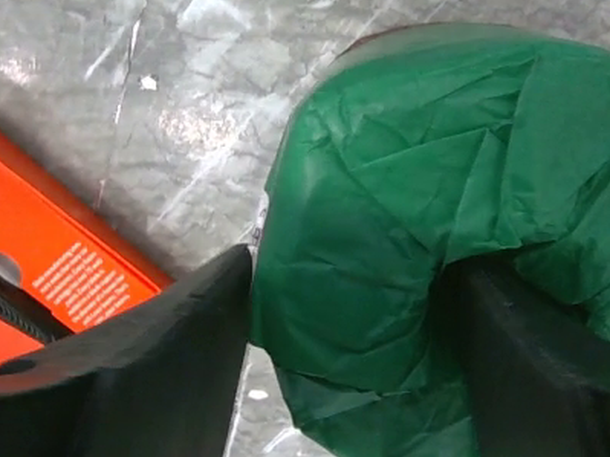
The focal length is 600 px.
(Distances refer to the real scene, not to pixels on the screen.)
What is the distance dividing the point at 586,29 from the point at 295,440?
0.708ft

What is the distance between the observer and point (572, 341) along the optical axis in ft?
0.278

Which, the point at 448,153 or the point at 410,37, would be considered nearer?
the point at 448,153

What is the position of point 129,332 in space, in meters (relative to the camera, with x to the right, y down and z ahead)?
(-0.026, 0.016, 0.096)

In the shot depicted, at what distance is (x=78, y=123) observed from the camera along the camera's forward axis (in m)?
0.232

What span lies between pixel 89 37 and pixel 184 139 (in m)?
0.048

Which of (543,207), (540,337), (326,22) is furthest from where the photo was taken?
(326,22)

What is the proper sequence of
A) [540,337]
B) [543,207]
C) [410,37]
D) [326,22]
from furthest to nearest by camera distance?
[326,22]
[410,37]
[543,207]
[540,337]

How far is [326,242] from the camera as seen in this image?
11.8 centimetres

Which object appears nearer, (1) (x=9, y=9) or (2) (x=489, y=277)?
(2) (x=489, y=277)

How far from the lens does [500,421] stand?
0.097m

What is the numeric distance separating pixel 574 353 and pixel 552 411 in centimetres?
1.5

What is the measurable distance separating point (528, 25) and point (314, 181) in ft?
0.432

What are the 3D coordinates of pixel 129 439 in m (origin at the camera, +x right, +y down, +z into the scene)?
(-0.022, 0.027, 0.082)

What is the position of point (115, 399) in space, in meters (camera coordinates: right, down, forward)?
(-0.023, 0.021, 0.078)

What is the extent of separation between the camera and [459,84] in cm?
10.7

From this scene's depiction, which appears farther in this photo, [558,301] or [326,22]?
[326,22]

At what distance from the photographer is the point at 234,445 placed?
0.290m

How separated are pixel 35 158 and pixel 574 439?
226 millimetres

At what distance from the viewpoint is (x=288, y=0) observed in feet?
0.677

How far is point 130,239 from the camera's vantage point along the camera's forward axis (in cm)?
25.0

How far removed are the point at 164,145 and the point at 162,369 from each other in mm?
152

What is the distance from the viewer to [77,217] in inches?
9.26
